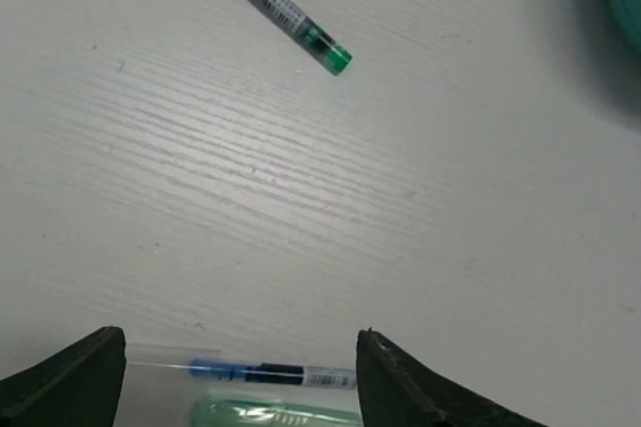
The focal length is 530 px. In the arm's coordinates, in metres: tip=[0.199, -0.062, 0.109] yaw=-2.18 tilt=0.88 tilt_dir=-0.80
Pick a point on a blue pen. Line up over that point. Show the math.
Blue pen: at (203, 368)
Where the gripper would land: (199, 311)
Error right in the image: about 0.002 m
Error up in the image: about -0.027 m
Image right, in the arm's axes = (cos(yaw), sin(yaw)) = (cos(-2.18), sin(-2.18)) = (-0.572, -0.820)
Image up, in the arm's axes = (-sin(yaw), cos(yaw)) = (0.820, -0.572)
Move = error right * image right + error up * image up = 0.002 * (-0.572, -0.820) + (-0.027) * (0.820, -0.572) = (-0.023, 0.014) m
New position = tip + move = (0.199, -0.062) + (-0.023, 0.014) = (0.176, -0.048) m
Distance to move = sqrt((-0.023)^2 + 0.014^2) = 0.027 m
Lined up already (within 0.02 m)? 0.027 >= 0.02, so no
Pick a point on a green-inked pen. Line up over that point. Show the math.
Green-inked pen: at (274, 6)
Where the gripper would land: (199, 311)
Error right in the image: about 0.032 m
Error up in the image: about 0.142 m
Image right, in the arm's axes = (cos(yaw), sin(yaw)) = (cos(-2.18), sin(-2.18)) = (-0.572, -0.820)
Image up, in the arm's axes = (-sin(yaw), cos(yaw)) = (0.820, -0.572)
Move = error right * image right + error up * image up = 0.032 * (-0.572, -0.820) + 0.142 * (0.820, -0.572) = (0.098, -0.107) m
New position = tip + move = (0.199, -0.062) + (0.098, -0.107) = (0.297, -0.169) m
Distance to move = sqrt(0.098^2 + (-0.107)^2) = 0.145 m
Lined up already (within 0.02 m)? 0.145 >= 0.02, so no
